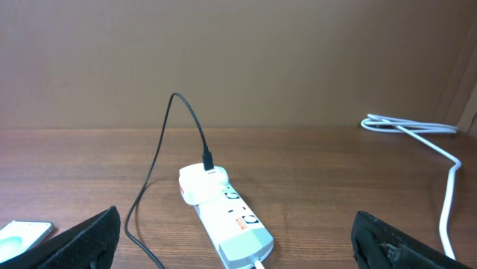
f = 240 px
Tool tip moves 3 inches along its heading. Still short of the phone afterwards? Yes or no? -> Yes
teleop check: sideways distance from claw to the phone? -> 11.2 inches to the left, roughly.
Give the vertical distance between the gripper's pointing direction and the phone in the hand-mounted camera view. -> 7.2 inches down.
